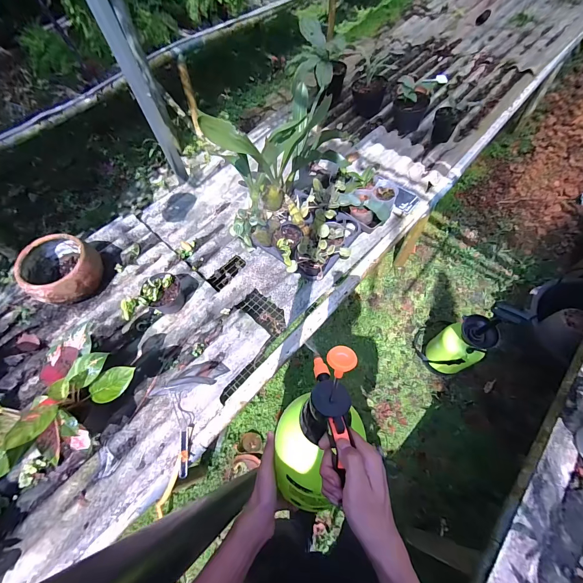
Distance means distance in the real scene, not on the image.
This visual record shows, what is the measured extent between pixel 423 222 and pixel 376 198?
0.445m

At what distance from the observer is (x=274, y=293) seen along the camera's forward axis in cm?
109.3

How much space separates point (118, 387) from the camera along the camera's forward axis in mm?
774

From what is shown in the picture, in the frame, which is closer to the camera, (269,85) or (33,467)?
(33,467)

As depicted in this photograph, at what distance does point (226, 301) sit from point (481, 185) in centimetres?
174.4

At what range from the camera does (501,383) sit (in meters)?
1.339

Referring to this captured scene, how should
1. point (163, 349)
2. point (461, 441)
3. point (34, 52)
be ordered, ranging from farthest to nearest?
1. point (34, 52)
2. point (461, 441)
3. point (163, 349)

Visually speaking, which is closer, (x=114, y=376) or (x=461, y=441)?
(x=114, y=376)

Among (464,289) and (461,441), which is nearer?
(461,441)

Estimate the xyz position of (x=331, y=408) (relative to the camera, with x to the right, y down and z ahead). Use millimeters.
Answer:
(50, 145, 367)

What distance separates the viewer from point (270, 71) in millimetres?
2320

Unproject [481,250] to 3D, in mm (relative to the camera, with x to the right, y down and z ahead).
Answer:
(1067, -232, 1664)

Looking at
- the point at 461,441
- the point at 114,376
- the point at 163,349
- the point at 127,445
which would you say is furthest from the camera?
the point at 461,441

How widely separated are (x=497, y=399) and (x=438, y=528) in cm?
59.3

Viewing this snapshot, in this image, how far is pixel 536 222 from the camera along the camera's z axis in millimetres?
1726

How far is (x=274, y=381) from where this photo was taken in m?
1.410

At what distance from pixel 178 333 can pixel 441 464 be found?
1.180 meters

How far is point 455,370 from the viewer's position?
4.159ft

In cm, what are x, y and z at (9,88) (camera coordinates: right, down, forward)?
(-147.2, -106.0, 154.6)

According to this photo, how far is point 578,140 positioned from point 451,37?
107.1 cm

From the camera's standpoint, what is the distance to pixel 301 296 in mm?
1074

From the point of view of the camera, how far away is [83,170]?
1941 millimetres

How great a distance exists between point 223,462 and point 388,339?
3.103 feet
